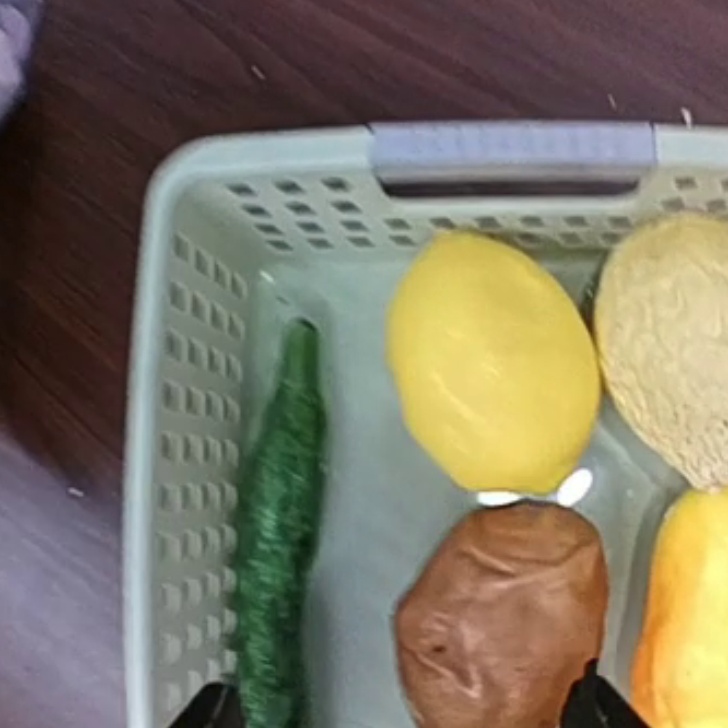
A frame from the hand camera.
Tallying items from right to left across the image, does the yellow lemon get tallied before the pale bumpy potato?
No
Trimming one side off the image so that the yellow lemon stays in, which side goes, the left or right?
Left
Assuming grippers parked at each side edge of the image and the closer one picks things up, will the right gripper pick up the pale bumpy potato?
Yes
